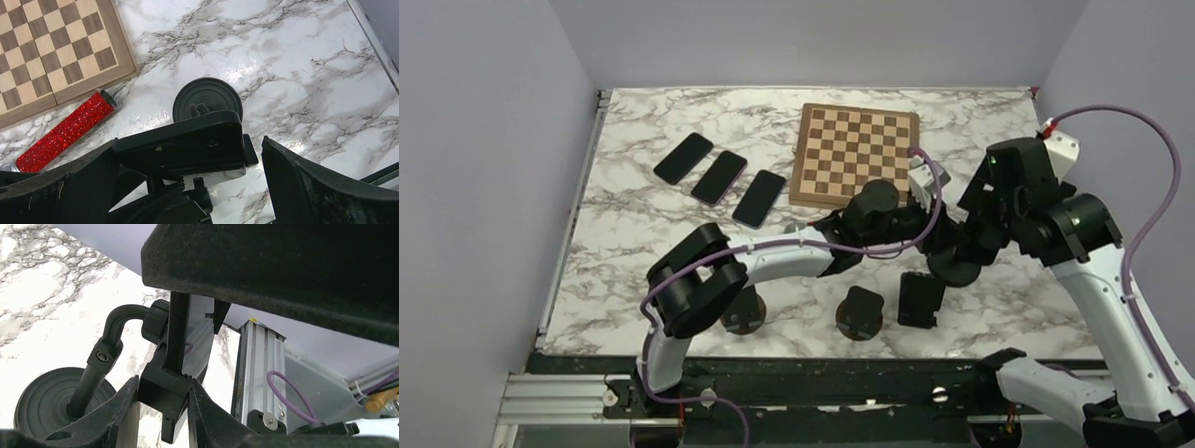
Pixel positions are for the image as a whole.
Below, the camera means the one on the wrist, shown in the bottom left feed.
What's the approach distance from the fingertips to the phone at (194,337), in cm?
1 centimetre
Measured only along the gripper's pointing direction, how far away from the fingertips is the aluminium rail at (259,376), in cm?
20 centimetres
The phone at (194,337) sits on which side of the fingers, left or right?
right
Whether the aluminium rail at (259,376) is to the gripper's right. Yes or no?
yes
